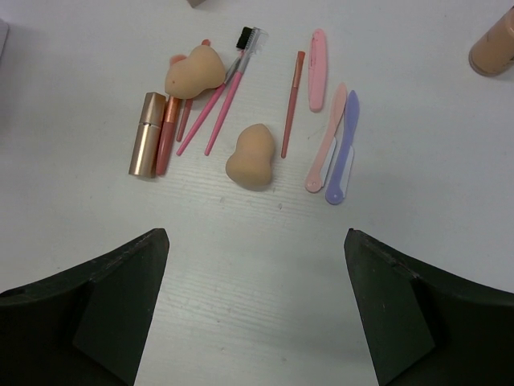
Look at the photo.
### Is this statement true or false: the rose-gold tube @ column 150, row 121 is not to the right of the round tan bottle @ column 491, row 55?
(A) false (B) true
B

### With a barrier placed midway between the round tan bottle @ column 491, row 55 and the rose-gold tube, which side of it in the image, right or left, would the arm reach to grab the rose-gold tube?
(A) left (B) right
A

